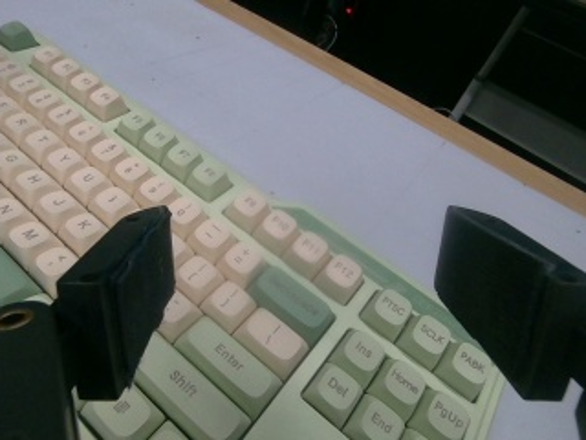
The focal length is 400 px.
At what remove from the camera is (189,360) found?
149 mm

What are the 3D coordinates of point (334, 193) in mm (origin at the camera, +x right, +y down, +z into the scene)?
(29, -19, 287)

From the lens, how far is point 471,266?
8.9 cm

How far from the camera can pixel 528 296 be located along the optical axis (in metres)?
0.07

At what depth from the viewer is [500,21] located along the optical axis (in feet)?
4.53

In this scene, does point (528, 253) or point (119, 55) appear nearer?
point (528, 253)

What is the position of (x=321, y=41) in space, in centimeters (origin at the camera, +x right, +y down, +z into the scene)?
(12.7, -81.0, 180.8)

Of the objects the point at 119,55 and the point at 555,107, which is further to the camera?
the point at 555,107

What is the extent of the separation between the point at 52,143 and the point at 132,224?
151 mm

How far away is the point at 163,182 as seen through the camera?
19.7cm

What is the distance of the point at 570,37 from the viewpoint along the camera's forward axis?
1284 millimetres

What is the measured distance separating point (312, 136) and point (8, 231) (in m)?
0.23

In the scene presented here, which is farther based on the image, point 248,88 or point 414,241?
point 248,88

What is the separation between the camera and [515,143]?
59.74 inches

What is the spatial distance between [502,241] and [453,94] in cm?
167.8

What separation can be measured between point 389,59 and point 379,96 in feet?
4.66

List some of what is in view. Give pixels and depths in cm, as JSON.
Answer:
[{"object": "keyboard", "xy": [189, 228], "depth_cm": 18.4}]

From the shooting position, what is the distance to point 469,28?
146.4 cm
